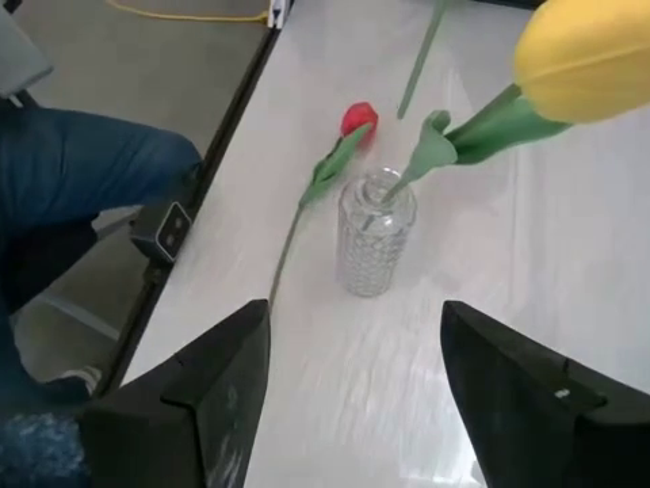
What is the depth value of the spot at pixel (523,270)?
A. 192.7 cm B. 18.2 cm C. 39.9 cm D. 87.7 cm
C
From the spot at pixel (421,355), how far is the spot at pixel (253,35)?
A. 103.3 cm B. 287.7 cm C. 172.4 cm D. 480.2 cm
C
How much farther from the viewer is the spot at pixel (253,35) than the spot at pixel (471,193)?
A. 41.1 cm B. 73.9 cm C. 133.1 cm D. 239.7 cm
C
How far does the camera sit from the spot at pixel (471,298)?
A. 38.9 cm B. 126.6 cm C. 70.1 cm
A
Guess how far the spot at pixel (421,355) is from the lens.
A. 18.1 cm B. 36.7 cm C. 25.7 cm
B
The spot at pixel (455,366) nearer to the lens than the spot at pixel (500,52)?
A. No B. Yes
B
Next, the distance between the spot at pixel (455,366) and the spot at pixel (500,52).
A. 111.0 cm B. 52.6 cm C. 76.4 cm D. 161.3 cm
B
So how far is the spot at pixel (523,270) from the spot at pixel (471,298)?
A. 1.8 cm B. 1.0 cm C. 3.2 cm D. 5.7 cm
D
